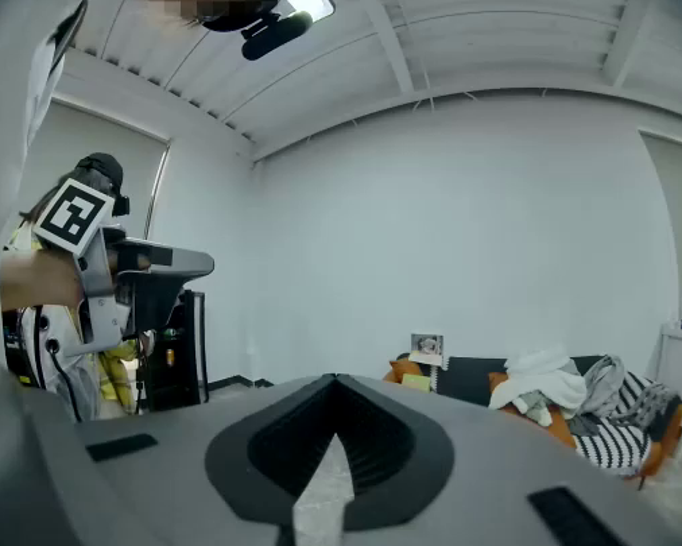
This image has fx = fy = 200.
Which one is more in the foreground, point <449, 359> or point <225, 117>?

point <449, 359>

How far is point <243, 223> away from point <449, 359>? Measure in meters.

2.45

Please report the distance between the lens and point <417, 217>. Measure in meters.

1.46

